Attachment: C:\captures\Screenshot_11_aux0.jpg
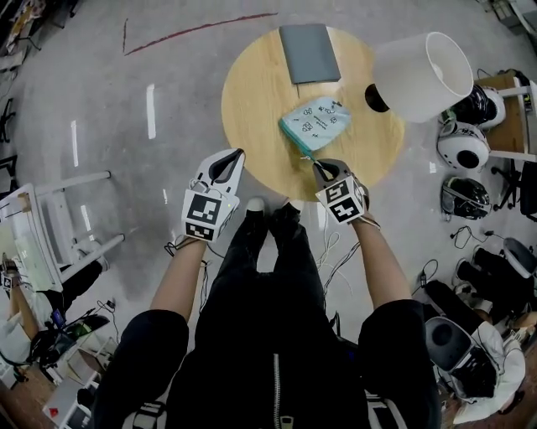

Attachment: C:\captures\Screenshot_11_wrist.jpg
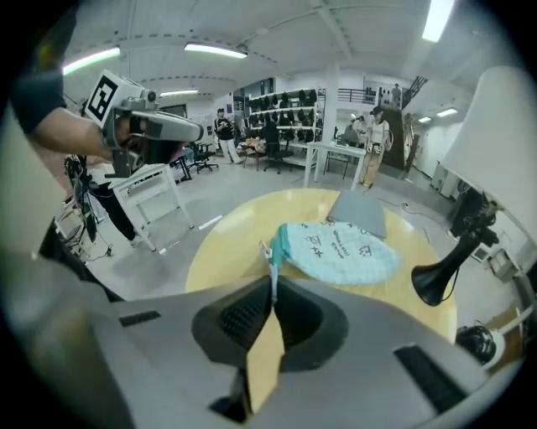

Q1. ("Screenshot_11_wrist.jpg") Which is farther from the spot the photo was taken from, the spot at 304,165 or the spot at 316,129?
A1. spot at 304,165

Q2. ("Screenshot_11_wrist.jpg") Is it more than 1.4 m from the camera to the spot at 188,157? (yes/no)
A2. Yes.

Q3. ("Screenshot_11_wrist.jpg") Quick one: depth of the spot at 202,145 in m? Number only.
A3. 2.75

